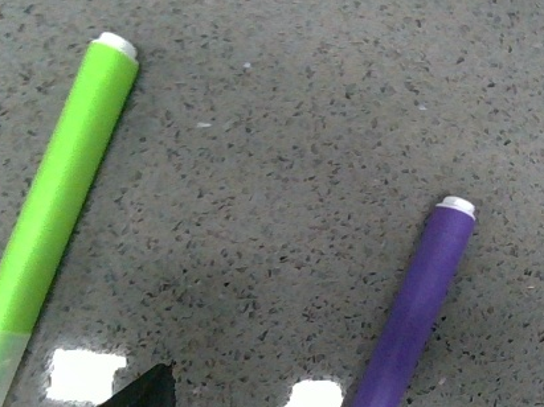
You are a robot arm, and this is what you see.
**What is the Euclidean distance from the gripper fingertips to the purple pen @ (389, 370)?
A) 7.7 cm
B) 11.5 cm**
A

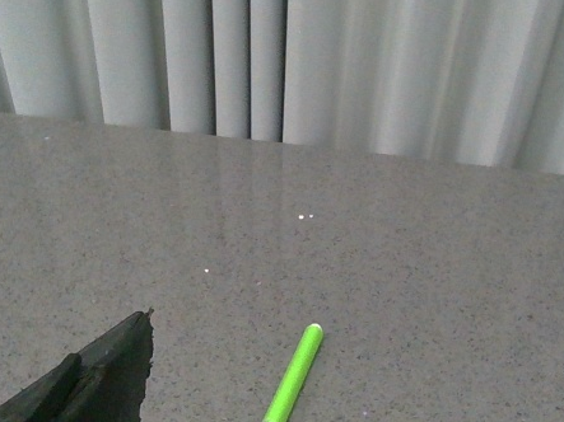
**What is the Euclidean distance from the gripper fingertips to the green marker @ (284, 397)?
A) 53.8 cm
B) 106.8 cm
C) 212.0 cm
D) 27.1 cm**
D

